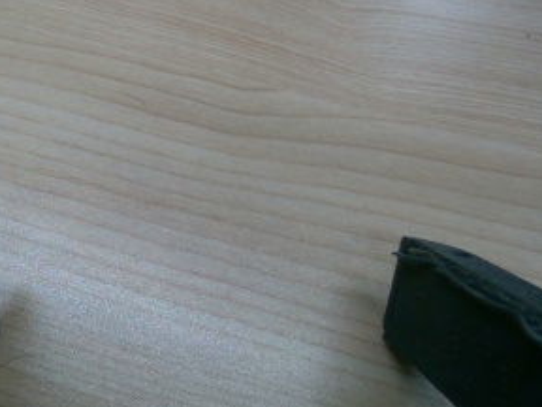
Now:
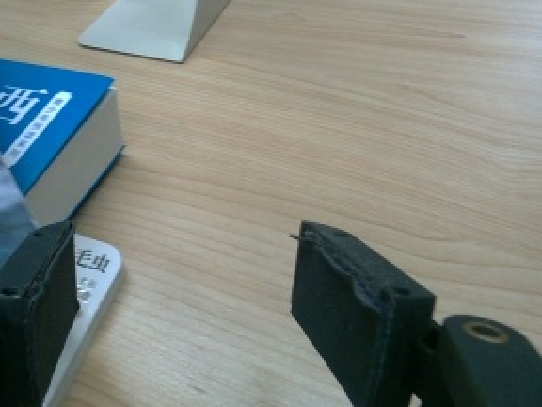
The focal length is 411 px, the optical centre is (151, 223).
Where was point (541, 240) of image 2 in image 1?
[368, 85]
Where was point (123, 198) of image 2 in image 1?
out of view
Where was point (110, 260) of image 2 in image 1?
out of view
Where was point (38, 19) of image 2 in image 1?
out of view
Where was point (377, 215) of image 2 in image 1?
[186, 64]
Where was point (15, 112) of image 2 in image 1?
out of view
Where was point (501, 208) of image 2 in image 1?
[331, 51]
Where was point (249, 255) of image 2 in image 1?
[13, 120]
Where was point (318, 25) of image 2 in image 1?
out of view
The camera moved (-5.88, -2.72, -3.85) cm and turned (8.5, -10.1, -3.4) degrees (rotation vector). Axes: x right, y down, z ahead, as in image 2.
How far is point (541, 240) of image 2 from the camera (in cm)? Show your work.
In image 1: (368, 85)
Lens distortion: small
With the camera's turn undone = (368, 85) rotated by (-8.5, 10.1, 3.4) degrees = (467, 154)
Parallax in y = 154 − 240 = -86 px
Pixels from centre = 154 − 223 = -69 px
Depth = (focal length × move down − pixels from centre × move ahead) ÷ parallax = (411 × (-2.72) − (-69) × (-3.85)) ÷ (-86) = (-1117.92 − 265.65) ÷ (-86) = -1383.57 ÷ (-86) = 16.1 cm
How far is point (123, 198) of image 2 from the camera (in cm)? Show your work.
In image 1: out of view, so can't triangulate
Depth ≈ 19.8 cm
